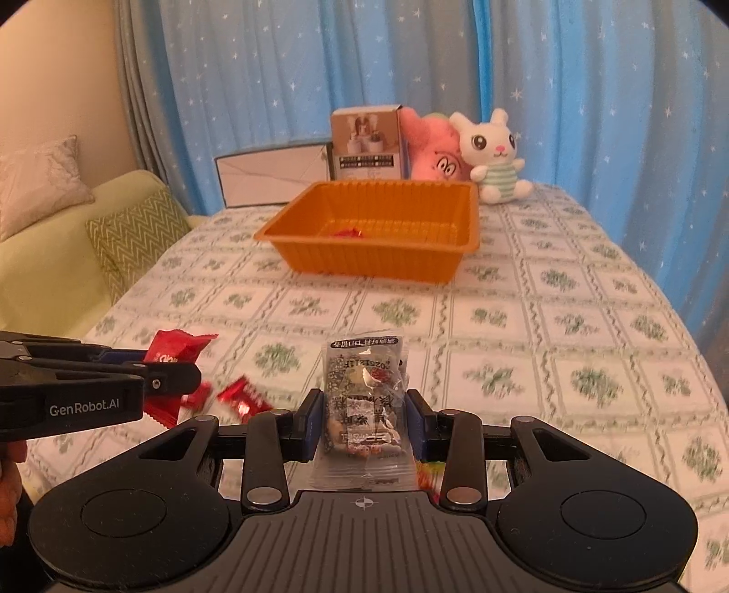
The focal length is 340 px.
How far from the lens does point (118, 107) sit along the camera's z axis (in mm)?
1141

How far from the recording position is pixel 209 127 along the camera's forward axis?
3.729 ft

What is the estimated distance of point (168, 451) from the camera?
7.1 cm

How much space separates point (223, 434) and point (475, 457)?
6.6cm

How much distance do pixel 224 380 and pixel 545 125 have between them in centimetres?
82.8

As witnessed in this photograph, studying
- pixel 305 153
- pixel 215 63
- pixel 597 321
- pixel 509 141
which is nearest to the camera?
pixel 597 321

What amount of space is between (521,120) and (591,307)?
559 mm

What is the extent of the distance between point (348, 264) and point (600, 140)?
2.445ft

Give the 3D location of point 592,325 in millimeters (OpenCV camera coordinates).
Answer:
(253, 10, 315)

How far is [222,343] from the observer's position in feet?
1.17

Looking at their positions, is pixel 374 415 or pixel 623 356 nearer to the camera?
pixel 374 415

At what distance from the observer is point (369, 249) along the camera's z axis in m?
0.38

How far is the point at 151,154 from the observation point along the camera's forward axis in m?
1.30

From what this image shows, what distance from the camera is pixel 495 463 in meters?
0.21

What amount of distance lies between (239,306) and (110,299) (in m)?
1.12

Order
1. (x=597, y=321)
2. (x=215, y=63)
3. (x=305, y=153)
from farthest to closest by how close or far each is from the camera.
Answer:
1. (x=215, y=63)
2. (x=305, y=153)
3. (x=597, y=321)

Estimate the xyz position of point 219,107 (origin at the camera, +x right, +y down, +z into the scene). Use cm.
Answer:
(-55.4, -80.1, 105.6)

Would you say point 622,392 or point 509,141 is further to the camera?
point 509,141

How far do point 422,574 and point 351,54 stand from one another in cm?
107.9

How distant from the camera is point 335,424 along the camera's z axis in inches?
5.18

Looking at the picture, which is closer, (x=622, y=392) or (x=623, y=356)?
(x=622, y=392)

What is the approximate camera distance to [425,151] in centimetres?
61.0

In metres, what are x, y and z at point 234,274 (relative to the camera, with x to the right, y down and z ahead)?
(-0.190, -0.061, 0.477)
